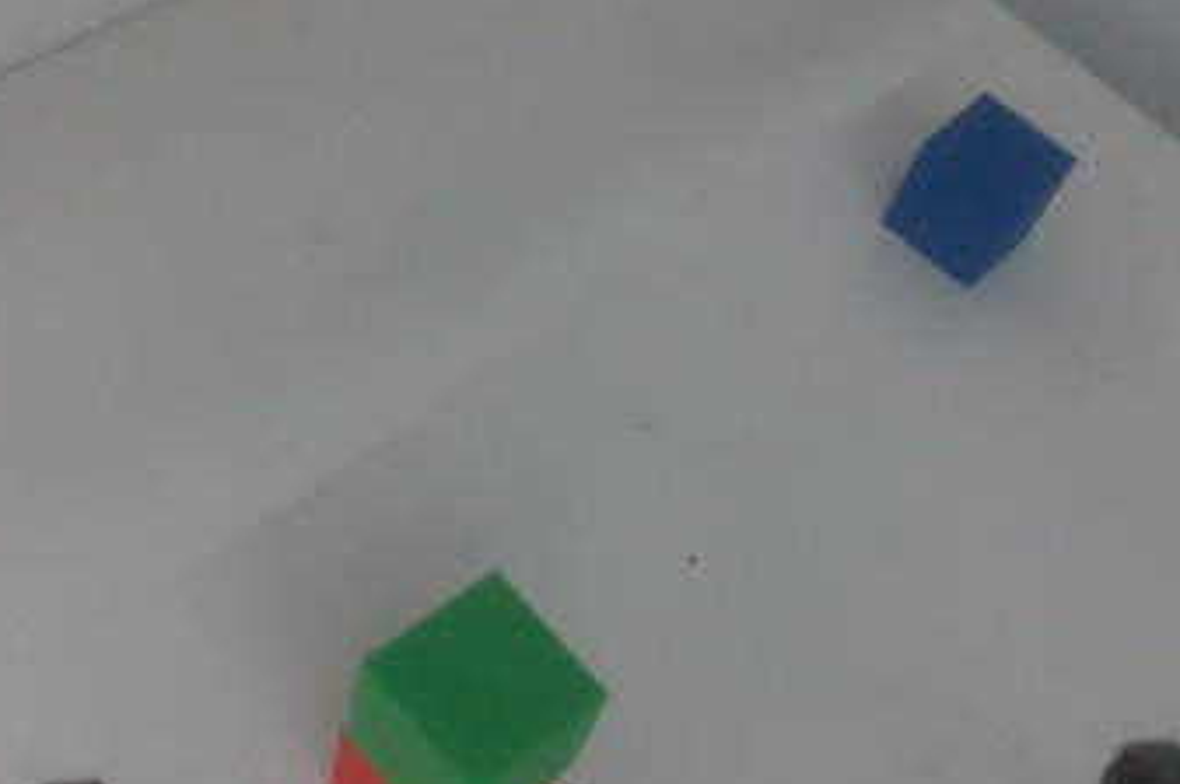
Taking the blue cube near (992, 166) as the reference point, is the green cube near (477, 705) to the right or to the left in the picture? Left.
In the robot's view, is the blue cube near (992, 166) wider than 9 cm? No.
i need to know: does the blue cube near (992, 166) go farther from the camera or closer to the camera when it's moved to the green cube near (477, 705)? Closer.
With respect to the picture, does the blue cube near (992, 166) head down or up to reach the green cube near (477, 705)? Down.
